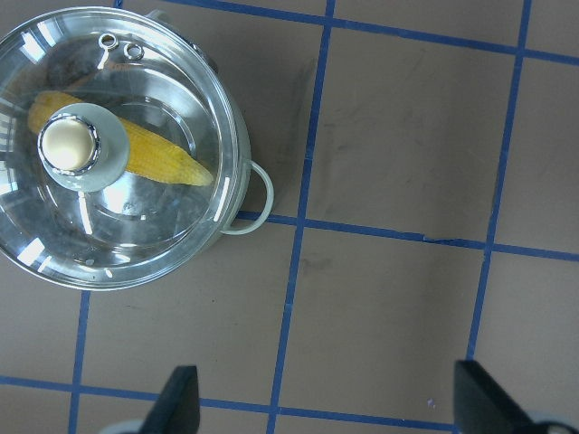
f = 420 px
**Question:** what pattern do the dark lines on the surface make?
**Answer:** They form a grid of rectangular tiles.

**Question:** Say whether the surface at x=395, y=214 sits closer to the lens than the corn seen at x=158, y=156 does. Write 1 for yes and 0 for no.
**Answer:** 0

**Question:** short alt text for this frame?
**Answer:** Covered metal pot on tiles

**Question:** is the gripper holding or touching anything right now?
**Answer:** No, nothing is visible between the fingers and they aren't touching any object.

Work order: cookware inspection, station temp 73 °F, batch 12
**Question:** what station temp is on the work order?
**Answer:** The work order lists a station temp of 73 °F.

